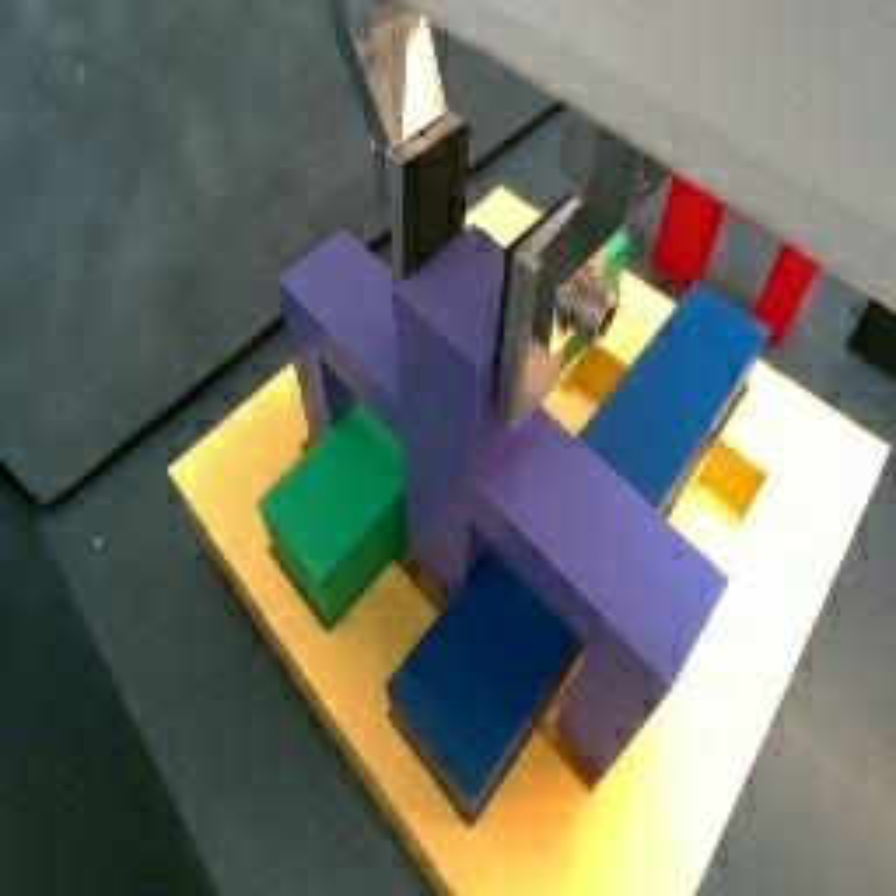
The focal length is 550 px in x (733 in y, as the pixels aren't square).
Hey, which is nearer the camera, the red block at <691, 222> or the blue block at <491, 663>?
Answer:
the blue block
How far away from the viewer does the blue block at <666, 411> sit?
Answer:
about 22.0 cm
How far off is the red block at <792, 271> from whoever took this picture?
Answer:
about 32.0 cm
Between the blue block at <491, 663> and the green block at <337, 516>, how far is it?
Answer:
about 6.6 cm
